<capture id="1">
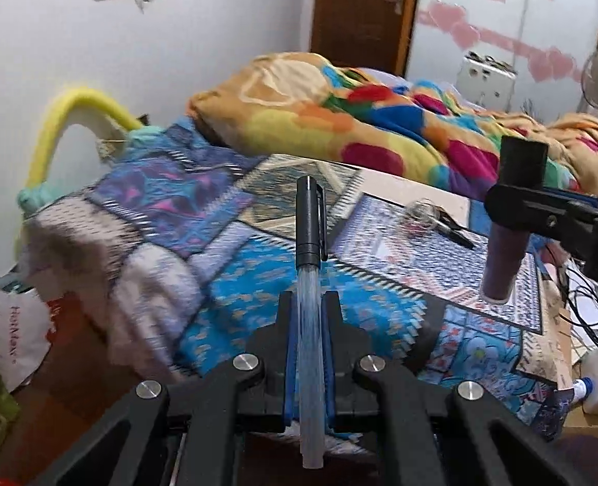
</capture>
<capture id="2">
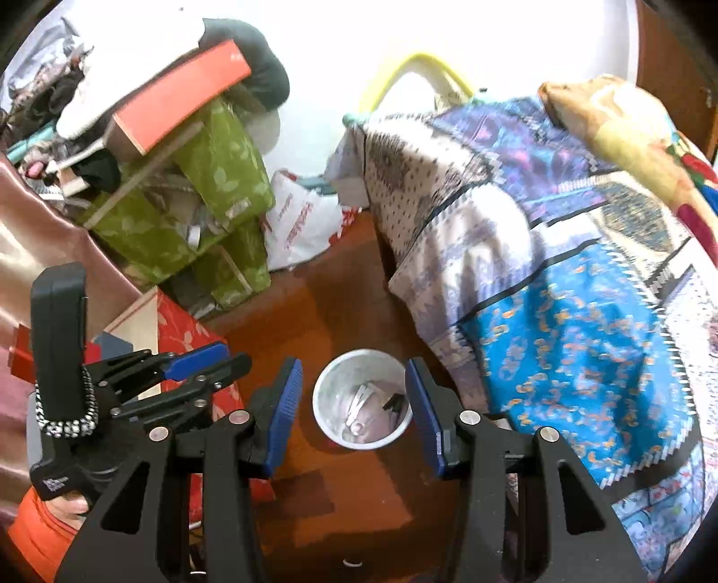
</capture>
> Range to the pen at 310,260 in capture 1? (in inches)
5.2
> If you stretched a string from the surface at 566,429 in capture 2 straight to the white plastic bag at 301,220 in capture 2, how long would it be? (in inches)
32.3
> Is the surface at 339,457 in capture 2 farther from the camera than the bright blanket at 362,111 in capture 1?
no
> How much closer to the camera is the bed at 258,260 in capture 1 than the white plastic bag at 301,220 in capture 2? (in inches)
16.4
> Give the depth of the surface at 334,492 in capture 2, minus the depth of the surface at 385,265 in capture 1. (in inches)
5.0
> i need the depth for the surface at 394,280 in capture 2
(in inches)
14.6
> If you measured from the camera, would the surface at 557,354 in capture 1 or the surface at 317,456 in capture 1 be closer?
surface at 317,456 in capture 1
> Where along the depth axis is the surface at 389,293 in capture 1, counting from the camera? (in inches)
14.9
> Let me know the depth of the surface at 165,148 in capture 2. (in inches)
14.6
